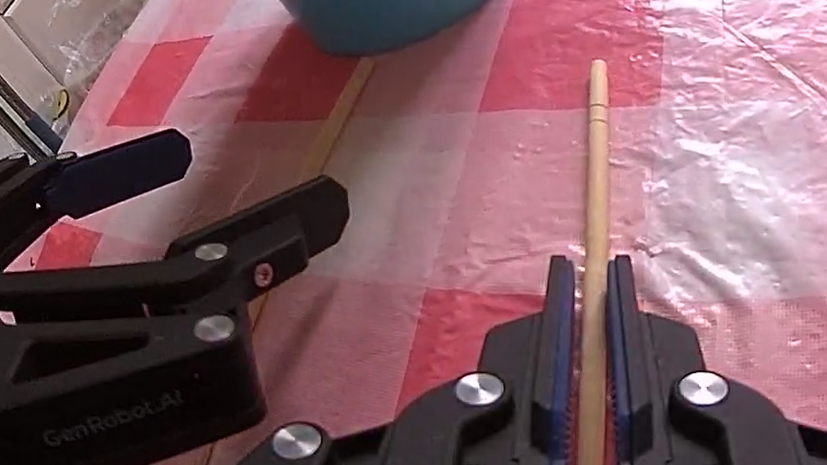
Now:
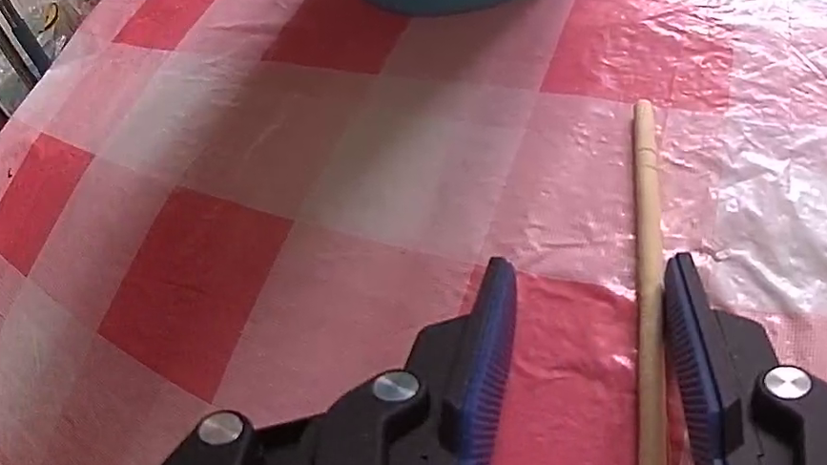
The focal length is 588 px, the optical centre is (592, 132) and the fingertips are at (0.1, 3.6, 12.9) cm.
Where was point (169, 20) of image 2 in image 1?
[153, 96]
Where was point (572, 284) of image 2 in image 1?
[513, 296]
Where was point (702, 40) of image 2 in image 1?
[633, 33]
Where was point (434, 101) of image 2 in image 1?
[385, 136]
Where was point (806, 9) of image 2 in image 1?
out of view
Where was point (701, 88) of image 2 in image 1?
[633, 82]
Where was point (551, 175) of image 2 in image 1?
[492, 191]
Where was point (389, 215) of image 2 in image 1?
[352, 250]
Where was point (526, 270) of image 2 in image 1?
[470, 288]
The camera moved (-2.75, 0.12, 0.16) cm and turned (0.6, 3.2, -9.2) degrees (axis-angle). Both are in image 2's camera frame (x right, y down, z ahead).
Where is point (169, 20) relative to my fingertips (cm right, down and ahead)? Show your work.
Match in image 1: (153, 96)
Lens distortion: too large to triangulate
Depth ≈ 21.4 cm
Right of the camera ≈ -19.4 cm
Down from the camera ≈ -5.1 cm
Offset = (right, down, depth) - fingertips = (-19.4, -5.1, 21.4) - (0.1, 3.6, 12.9) = (-19.5, -8.7, 8.5) cm
Between the fingers? no
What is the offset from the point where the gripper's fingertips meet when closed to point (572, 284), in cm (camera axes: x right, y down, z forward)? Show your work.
Match in image 1: (513, 296)
Lens distortion: small
With the camera's turn undone = (513, 296) rotated by (-0.6, -3.2, 9.2) degrees = (453, 287)
Shift in x = 453 - 572 = -119 px
Pixels from centre = 453 - 592 = -139 px
Depth = (focal length · move right - pixels from centre · move ahead) / shift = (588 · (-2.75) - (-139) · 0.16) / (-119) = (-1617 - (-22.24)) / (-119) = -1594.76 / (-119) = 13.4 cm
Right of the camera = (x - centre x) · depth / focal length = (572 - 592) · 13.4 / 588 = -0.5 cm
Down from the camera = (y - centre y) · depth / focal length = (284 - 132) · 13.4 / 588 = 3.5 cm
Offset = (right, down, depth) - fingertips = (-0.5, 3.5, 13.4) - (0.1, 3.6, 12.9) = (-0.6, -0.1, 0.5) cm
Between the fingers? yes
